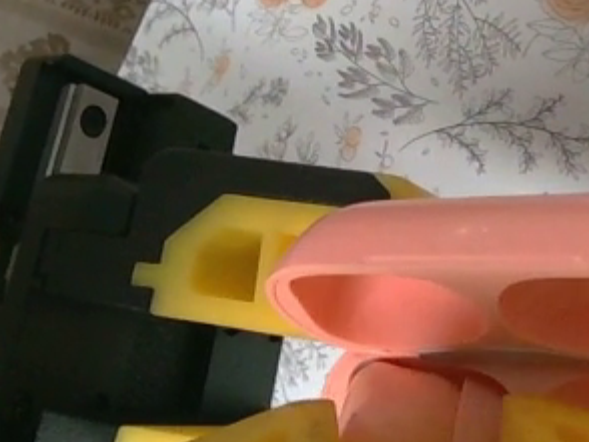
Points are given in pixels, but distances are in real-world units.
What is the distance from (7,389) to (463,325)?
0.259 ft

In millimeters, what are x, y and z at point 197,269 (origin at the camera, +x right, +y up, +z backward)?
(-14, -7, -125)

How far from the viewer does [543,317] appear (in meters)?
0.09

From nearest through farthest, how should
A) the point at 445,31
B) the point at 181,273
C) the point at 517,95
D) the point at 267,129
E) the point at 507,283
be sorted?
the point at 507,283 < the point at 181,273 < the point at 517,95 < the point at 445,31 < the point at 267,129

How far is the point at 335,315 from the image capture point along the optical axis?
0.331 feet

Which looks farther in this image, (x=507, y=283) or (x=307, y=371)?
(x=307, y=371)

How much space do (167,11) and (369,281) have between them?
0.50 meters

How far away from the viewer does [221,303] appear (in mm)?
124

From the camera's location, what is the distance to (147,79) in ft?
1.86

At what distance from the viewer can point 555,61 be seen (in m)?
0.31

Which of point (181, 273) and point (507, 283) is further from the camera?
point (181, 273)

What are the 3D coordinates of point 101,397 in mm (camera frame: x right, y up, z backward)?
(-31, -29, -139)

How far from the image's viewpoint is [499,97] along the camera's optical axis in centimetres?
32.6

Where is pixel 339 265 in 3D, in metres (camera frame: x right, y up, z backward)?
(0.005, -0.005, -0.087)

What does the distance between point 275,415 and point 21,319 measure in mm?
64

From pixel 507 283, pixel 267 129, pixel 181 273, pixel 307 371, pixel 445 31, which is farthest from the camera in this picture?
pixel 267 129

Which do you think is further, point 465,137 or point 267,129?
point 267,129

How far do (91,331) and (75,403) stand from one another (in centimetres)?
1.2

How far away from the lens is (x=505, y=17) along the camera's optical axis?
331 mm

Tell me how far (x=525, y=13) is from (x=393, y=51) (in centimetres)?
7.8

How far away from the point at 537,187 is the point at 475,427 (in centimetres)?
22.5

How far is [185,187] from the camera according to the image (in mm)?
128

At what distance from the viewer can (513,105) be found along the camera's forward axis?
31.9 centimetres
